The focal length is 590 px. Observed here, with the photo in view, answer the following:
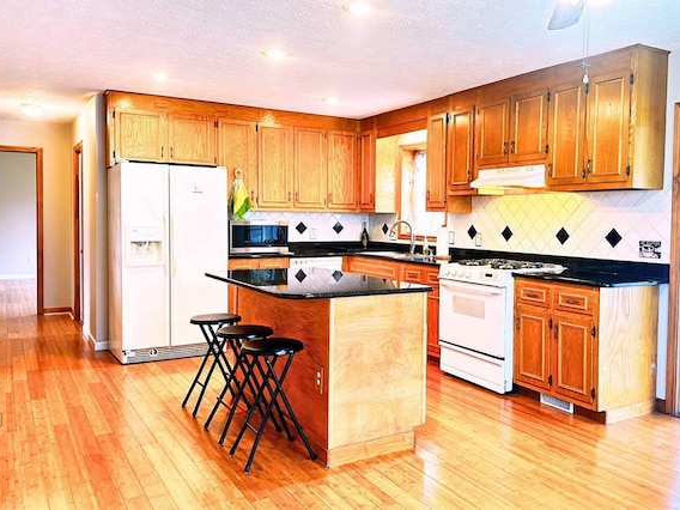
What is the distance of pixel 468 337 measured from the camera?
4.48 meters

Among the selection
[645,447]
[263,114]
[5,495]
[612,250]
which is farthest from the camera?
[263,114]

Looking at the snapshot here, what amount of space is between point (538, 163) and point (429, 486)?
8.58ft

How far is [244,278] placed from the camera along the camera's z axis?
3.60m

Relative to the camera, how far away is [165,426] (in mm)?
3555

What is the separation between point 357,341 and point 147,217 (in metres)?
2.86

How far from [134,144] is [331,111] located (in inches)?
79.4

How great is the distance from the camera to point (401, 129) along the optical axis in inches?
237

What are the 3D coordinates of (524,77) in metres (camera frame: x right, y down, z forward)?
(1.41, -1.35, 4.47)

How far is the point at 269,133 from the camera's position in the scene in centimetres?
611

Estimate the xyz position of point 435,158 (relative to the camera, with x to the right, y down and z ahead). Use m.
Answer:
(0.89, -0.90, 5.48)

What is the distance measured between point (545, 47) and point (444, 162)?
170 cm

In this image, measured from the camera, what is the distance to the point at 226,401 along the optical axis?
13.4 feet

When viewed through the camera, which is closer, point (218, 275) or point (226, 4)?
point (226, 4)

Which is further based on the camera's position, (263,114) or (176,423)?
(263,114)

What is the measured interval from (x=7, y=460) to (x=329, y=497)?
5.60 ft

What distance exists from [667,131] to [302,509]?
327 centimetres

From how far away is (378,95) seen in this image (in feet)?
17.5

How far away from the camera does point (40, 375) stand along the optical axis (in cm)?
470

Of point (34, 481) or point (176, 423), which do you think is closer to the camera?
point (34, 481)

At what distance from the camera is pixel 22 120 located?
707cm

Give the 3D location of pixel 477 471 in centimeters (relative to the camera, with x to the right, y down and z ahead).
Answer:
(69, 108, 294)

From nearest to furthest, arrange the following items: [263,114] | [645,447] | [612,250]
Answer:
[645,447] < [612,250] < [263,114]
